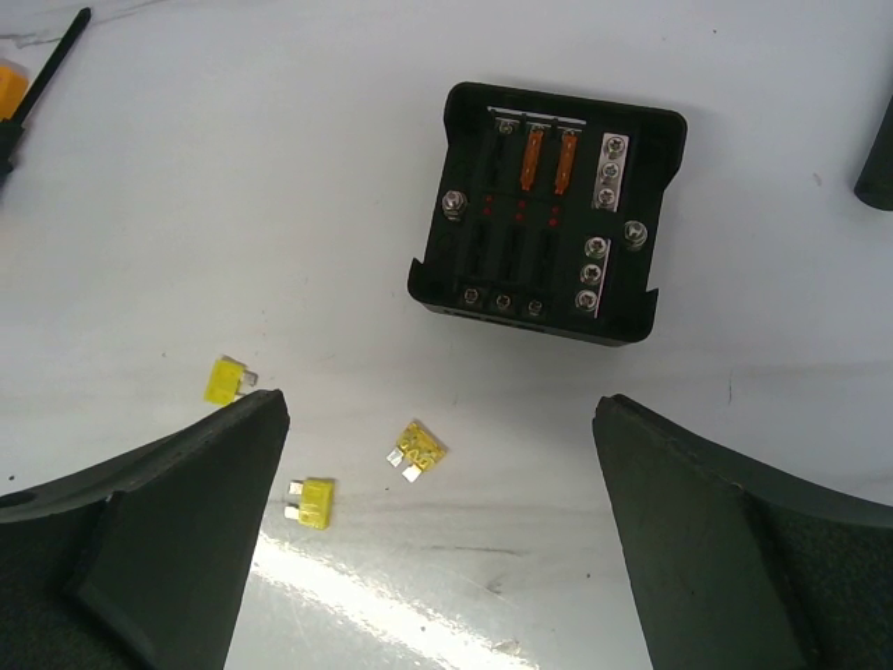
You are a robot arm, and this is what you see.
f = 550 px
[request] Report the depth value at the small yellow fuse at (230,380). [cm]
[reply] 24 cm
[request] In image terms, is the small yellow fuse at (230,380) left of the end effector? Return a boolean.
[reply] true
